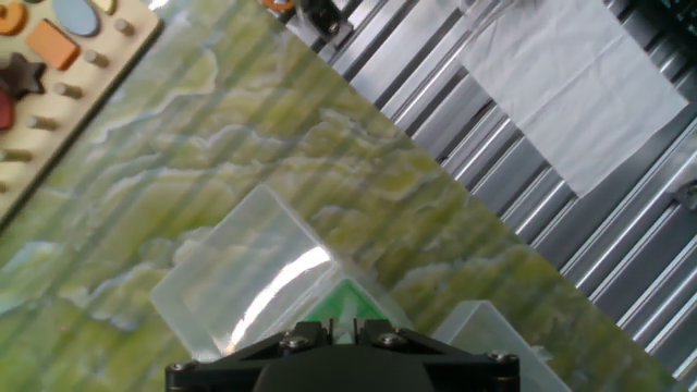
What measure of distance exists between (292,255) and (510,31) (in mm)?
297

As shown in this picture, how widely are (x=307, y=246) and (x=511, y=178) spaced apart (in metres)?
0.208

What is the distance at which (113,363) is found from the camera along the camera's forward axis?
0.477 meters

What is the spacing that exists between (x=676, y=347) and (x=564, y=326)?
119 mm

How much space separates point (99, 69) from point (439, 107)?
316 mm

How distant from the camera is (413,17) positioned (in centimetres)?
46.5

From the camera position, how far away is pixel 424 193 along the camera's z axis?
47.4cm

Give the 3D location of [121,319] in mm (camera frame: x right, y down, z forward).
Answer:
(-221, 123, 474)

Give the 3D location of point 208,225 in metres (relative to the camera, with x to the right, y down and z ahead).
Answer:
(-0.137, 0.033, 0.471)

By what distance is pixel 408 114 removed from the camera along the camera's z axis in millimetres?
472

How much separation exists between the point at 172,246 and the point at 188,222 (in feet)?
0.091

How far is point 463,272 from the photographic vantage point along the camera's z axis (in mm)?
480

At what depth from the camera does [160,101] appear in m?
0.463

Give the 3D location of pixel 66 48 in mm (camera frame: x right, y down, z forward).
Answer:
(-254, -128, 441)

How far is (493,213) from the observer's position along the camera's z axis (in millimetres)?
477

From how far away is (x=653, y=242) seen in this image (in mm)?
486

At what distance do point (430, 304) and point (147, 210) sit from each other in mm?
287

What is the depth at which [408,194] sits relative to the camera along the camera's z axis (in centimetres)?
47.3
